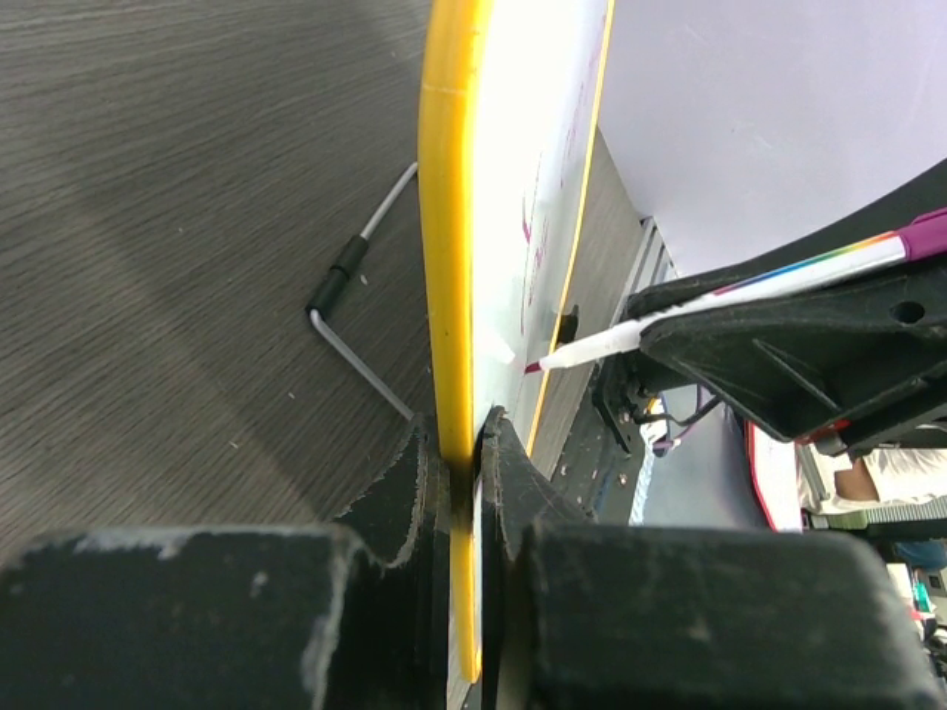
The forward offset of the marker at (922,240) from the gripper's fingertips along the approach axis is 6.0 cm.
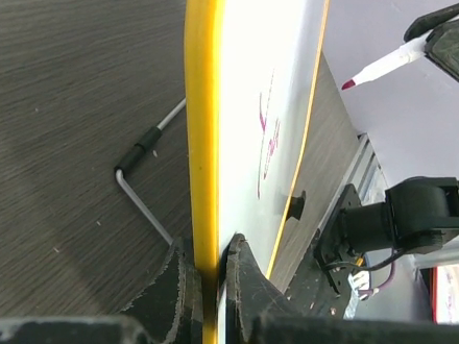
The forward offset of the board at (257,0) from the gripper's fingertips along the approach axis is 2.8 cm.
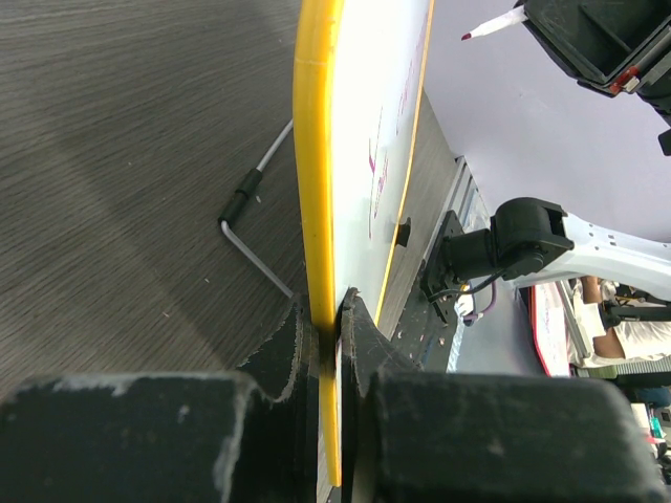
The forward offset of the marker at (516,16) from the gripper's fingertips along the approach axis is 22.8 cm.
